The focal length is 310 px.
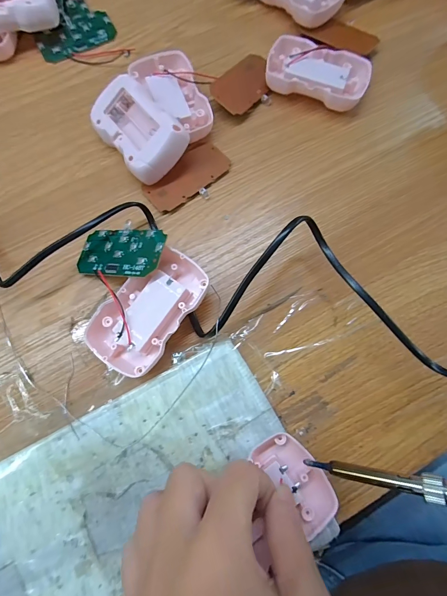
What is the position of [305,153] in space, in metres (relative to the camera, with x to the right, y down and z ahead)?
(0.071, -0.125, 0.271)

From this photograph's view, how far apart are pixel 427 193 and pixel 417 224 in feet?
0.107

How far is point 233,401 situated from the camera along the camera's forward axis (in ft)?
0.692

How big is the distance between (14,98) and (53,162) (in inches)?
3.16

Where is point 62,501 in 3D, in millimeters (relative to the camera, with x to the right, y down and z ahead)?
(-101, 128, 196)

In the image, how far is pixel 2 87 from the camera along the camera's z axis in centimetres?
28.7

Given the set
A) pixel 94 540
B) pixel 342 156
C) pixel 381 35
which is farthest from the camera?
pixel 381 35

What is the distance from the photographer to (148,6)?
31.4cm

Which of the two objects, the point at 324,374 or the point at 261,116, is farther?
the point at 261,116

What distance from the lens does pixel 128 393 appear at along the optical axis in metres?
0.214

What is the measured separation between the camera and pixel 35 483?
0.198 m

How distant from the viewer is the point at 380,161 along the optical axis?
27.1 cm

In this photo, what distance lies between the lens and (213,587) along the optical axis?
11.5cm

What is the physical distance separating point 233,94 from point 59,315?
0.769 feet

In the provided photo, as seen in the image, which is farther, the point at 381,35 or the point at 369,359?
the point at 381,35

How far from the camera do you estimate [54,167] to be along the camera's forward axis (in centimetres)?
26.6

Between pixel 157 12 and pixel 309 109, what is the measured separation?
0.187 m

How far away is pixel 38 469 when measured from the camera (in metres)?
0.200

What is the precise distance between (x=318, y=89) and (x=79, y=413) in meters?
0.316

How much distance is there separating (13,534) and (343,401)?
0.739ft

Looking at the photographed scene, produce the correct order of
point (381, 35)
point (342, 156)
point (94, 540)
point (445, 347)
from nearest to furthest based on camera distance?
point (94, 540) < point (445, 347) < point (342, 156) < point (381, 35)

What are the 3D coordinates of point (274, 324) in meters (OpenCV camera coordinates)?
(0.038, 0.020, 0.232)
